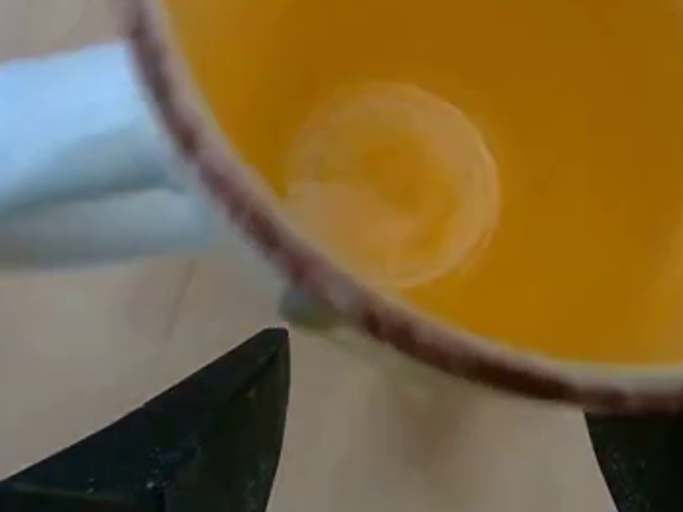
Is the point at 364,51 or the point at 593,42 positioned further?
the point at 364,51

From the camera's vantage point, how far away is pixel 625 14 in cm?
10.1

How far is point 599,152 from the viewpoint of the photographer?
11.3 cm

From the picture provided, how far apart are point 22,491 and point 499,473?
13.1 centimetres

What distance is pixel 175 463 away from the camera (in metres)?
0.063

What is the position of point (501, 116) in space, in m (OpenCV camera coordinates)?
(0.034, -0.030, 0.133)

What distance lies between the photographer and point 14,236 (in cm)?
7.7

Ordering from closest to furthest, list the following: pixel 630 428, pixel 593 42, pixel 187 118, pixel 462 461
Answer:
pixel 187 118 < pixel 630 428 < pixel 593 42 < pixel 462 461

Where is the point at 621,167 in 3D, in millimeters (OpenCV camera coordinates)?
(49, -15, 108)

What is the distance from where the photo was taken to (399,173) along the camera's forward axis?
13.9 centimetres

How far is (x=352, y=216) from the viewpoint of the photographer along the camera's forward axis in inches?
5.38

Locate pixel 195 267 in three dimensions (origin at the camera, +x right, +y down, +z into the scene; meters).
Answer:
(-0.034, 0.003, 0.149)

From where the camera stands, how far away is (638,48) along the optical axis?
0.101 m

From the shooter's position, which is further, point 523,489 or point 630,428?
point 523,489

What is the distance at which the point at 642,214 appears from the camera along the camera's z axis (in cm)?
10.2

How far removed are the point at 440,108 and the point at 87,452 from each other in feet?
0.333

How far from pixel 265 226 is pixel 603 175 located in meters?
0.081

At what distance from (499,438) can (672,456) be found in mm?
80

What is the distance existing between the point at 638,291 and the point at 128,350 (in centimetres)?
10.6

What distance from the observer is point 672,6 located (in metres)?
0.094

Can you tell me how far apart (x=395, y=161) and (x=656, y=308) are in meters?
0.068

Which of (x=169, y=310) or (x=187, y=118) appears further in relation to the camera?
(x=169, y=310)

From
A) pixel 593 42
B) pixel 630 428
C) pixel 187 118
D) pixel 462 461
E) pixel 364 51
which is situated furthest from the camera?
pixel 462 461
